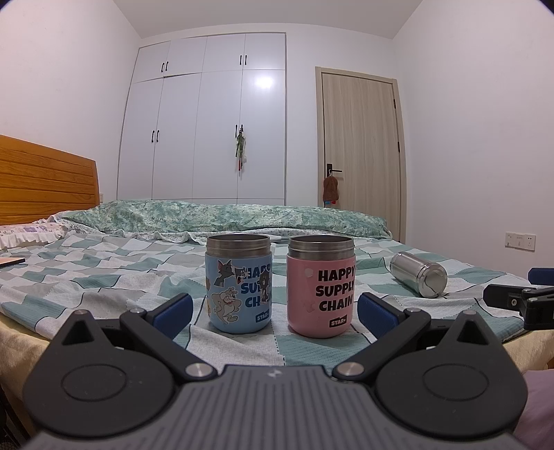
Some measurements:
> Would nudging the door at (359, 138) leftward in the camera's view give it more room from the white wardrobe at (204, 120)?
No
> Would the blue cartoon cup at (238, 283) need a longer hook than the door at (359, 138) to pull it in to the camera?
No
> Viewing this photo on a small screen that starts at the top and scrolls down, which of the plain steel cup at (418, 278) or the white wardrobe at (204, 120) comes into view first?
The white wardrobe
> Which would a vertical shutter slit moving right-to-left across the frame expose first, the door at (359, 138) or the blue cartoon cup at (238, 283)?
The door
> Moving straight at a fixed speed, which of the plain steel cup at (418, 278) or the white wardrobe at (204, 120) would take the camera more seconds to touch?
The white wardrobe
> If someone pokes the right side of the blue cartoon cup at (238, 283) from the camera's perspective, does it slide farther or closer with respect to the plain steel cup at (418, 278)?
Farther
